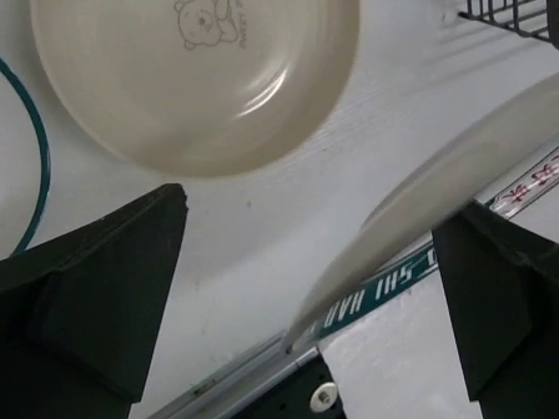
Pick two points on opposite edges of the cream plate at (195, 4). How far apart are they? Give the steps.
Physical size ≈ 19.3 cm
Opposite edges: (31, 5), (358, 5)
Size in pixels = 358 - 31 = 327 px
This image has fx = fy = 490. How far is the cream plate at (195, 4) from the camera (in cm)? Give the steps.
Distance from the camera = focal length * physical size / size in pixels = 490 * 19.3 / 327 = 28.9 cm
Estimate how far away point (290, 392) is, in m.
0.42
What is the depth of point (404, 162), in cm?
42.4
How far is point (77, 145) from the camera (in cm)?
28.2
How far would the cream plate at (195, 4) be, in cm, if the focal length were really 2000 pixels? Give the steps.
Distance from the camera = focal length * physical size / size in pixels = 2000 * 19.3 / 327 = 118.0 cm
